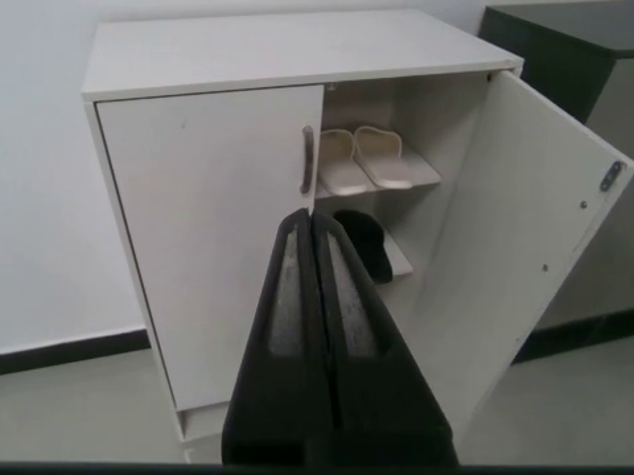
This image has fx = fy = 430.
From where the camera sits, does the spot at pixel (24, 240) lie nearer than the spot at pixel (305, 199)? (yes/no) no
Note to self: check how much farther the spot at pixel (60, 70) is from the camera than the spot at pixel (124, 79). roughly 20.5 cm
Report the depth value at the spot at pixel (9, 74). roughly 61.9 cm
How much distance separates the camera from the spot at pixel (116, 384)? roughly 100.6 cm
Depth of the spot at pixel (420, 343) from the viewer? roughly 89.3 cm
